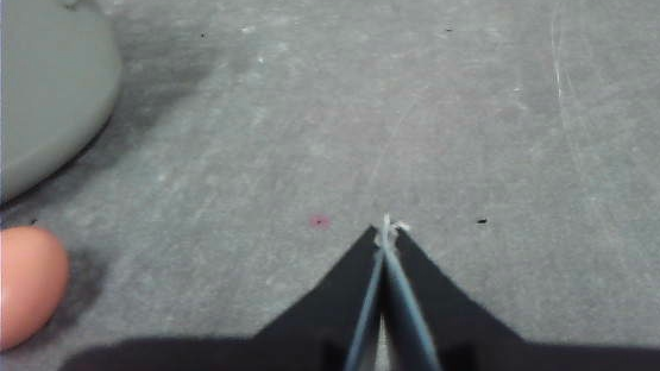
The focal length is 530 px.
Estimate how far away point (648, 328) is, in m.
0.236
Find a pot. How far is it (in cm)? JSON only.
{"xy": [48, 77], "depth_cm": 28.9}
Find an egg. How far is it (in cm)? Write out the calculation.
Pixel: (26, 287)
Edges: (34, 226), (34, 333)
Apparent span = 333 - 226 = 107 px
True span ≈ 4.9 cm
Distance = focal length · true span / apparent span = 530 · 4.9 / 107 = 24.3 cm
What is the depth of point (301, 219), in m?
0.295
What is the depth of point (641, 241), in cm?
27.6
